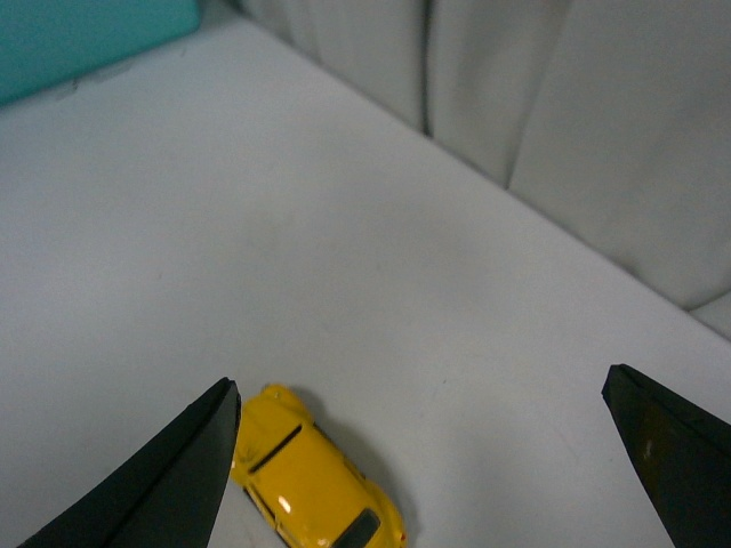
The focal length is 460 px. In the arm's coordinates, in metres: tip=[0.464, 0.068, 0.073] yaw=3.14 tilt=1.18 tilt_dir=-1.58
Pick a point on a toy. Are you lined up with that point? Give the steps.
Toy: pixel (314, 480)
Where the gripper would land if it went straight down: (373, 498)
Error right in the image ≈ -0.025 m
Error up in the image ≈ 0.005 m
Image right, in the arm's axes = (cos(yaw), sin(yaw)) = (cos(3.14), sin(3.14)) = (-1.000, 0.002)
Image up, in the arm's axes = (-sin(yaw), cos(yaw)) = (-0.002, -1.000)
Move = error right × image right + error up × image up = -0.025 × (-1.000, 0.002) + 0.005 × (-0.002, -1.000) = (0.025, -0.005) m
Target = tip + move = (0.464, 0.068) + (0.025, -0.005) = (0.489, 0.063) m
Length of the move = √(0.025² + (-0.005)²) = 0.025 m
Lined up (within 0.02 m)? 0.025 ≥ 0.02, so no
